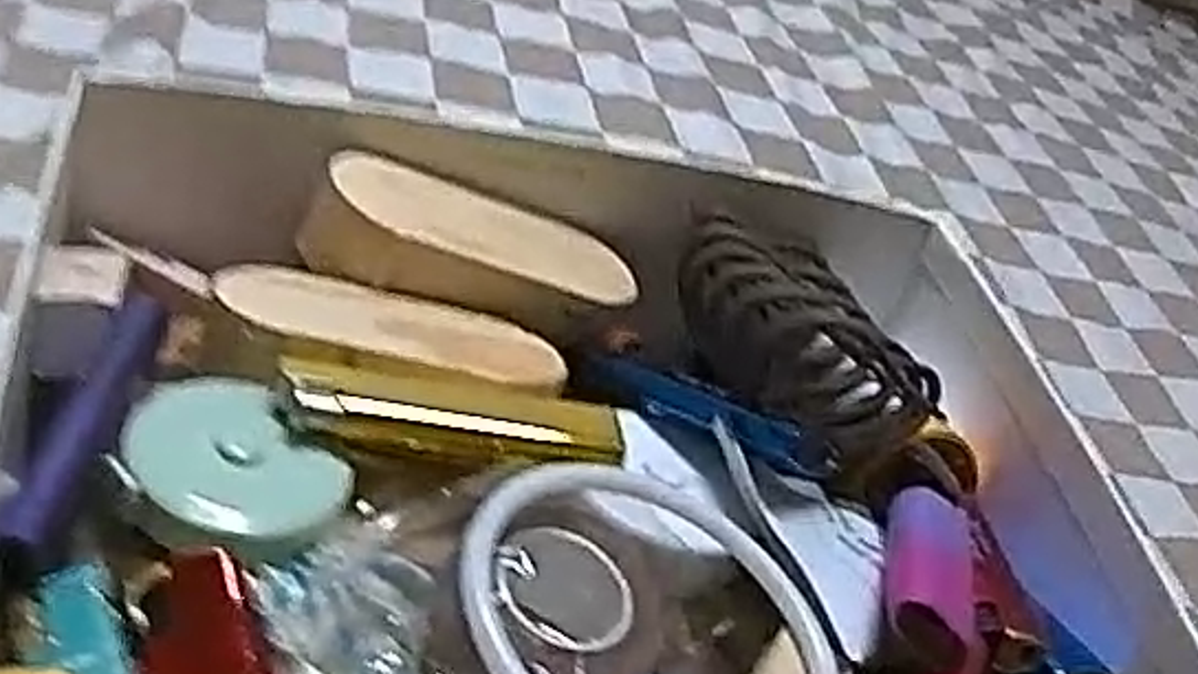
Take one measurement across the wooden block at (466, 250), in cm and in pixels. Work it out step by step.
Actual size ≈ 8.9 cm
Endpoints: (313, 202), (632, 302)
Size in the image = √((632 - 313)² + (302 - 202)²) = 334 px
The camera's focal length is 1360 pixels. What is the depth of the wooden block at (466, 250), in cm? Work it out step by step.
Depth = focal length × actual size / size in the image = 1360 × 8.9 / 334 = 36.2 cm
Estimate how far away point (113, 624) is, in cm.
25.7
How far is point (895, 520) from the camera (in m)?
0.303
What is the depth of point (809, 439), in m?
0.302
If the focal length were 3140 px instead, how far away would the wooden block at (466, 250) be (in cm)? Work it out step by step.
Depth = focal length × actual size / size in the image = 3140 × 8.9 / 334 = 83.7 cm
